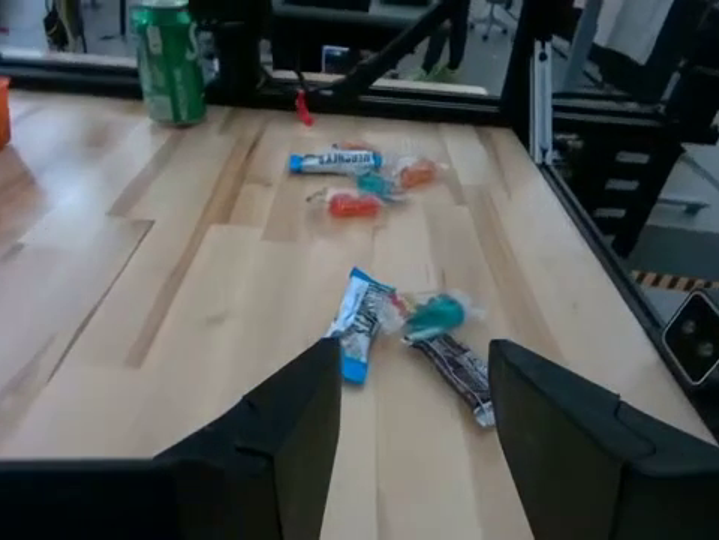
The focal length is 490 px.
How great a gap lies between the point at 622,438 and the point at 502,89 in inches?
25.17

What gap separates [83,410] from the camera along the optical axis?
0.249m

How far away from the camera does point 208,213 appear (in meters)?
0.411

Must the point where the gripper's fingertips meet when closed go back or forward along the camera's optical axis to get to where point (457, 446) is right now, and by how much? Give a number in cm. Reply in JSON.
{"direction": "forward", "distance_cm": 13.7}

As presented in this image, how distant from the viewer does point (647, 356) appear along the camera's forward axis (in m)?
0.307

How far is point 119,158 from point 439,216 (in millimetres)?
318

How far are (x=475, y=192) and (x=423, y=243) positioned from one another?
11.8 centimetres

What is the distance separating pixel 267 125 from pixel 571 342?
422mm

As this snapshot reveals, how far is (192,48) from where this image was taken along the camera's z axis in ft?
1.700

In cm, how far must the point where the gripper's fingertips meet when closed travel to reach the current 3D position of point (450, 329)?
21.2

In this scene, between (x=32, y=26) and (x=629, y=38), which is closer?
(x=32, y=26)

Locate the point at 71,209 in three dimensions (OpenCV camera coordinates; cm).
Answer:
(-23.5, -4.9, 40.0)

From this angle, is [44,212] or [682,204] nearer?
[44,212]

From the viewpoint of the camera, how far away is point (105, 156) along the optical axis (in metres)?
0.482

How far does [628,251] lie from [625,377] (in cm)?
51.3

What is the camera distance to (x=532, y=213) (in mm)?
452

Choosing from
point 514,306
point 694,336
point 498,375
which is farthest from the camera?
point 514,306

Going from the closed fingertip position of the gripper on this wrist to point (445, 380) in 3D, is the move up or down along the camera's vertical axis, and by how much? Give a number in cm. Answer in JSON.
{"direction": "down", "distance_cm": 4.4}

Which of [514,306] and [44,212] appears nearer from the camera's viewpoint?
[514,306]

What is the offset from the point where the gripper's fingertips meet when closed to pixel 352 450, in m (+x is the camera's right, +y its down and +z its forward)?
(-0.016, 0.069, 0.131)

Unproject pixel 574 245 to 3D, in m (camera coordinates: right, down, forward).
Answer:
(0.185, -0.021, 0.412)

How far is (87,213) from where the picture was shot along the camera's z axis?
0.398m

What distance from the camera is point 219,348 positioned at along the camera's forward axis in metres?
0.289

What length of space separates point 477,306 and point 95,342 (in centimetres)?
24.2

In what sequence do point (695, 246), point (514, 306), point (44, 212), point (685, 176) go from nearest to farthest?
1. point (514, 306)
2. point (44, 212)
3. point (695, 246)
4. point (685, 176)

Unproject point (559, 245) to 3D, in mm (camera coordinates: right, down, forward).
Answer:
(171, -21, 408)

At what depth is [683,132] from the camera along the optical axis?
637 millimetres
